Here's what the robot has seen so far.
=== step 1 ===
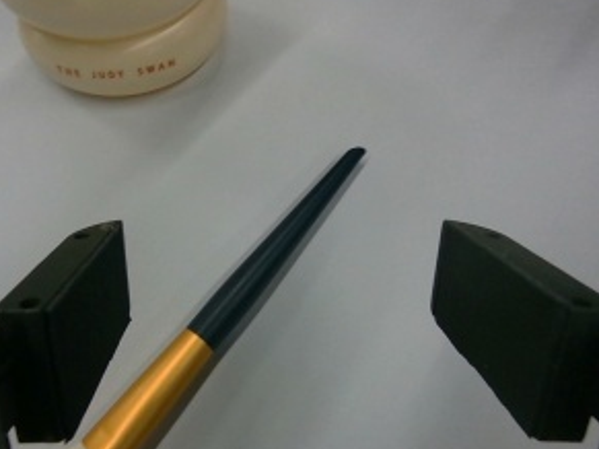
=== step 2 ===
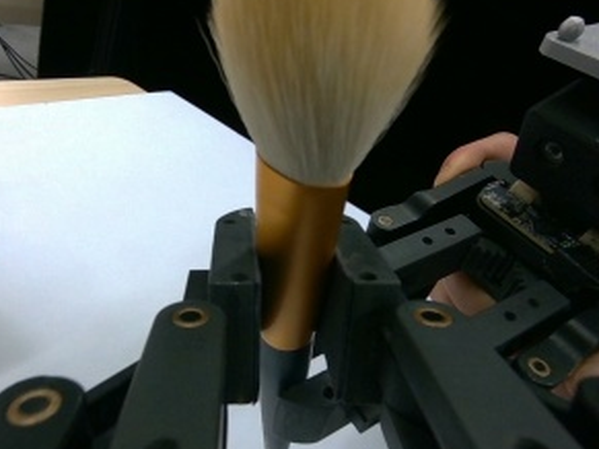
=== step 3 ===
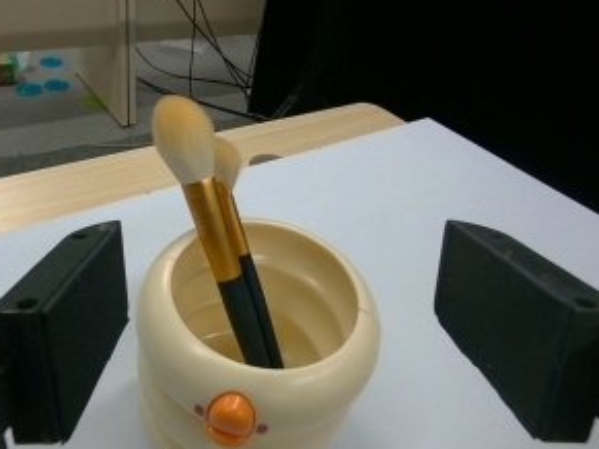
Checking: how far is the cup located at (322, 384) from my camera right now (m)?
About 0.160m
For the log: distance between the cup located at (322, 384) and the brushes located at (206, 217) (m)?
About 0.077m
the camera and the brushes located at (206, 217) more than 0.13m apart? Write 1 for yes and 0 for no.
1
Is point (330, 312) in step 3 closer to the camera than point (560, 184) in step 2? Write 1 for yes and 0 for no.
0
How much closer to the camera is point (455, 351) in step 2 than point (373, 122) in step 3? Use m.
0.542m
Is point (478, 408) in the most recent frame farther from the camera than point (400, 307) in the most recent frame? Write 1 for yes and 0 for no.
0
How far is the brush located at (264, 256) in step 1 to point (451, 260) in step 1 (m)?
About 0.079m
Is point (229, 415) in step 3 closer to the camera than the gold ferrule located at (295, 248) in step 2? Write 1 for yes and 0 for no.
0
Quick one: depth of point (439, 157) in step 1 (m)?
About 0.202m
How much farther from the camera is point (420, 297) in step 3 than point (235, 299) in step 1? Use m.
0.192m
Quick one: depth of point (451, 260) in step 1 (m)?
About 0.098m
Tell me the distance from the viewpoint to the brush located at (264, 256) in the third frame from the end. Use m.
About 0.163m
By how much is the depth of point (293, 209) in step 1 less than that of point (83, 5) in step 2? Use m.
1.051m
